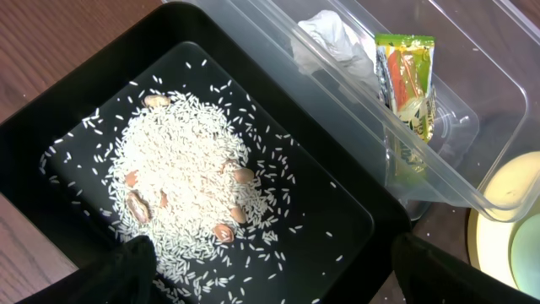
fingers to the shallow black rectangular tub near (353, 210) how far
Answer in metres. 0.171
